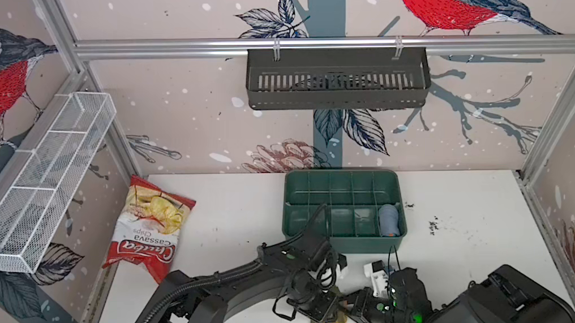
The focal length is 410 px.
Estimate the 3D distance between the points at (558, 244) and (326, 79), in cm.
77.2
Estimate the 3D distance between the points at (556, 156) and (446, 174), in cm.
29.8
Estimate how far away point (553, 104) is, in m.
1.082
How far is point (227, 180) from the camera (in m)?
1.251
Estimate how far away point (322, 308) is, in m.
0.817
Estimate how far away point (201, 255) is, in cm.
105.9
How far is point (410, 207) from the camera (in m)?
1.152
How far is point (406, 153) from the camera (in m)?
1.211
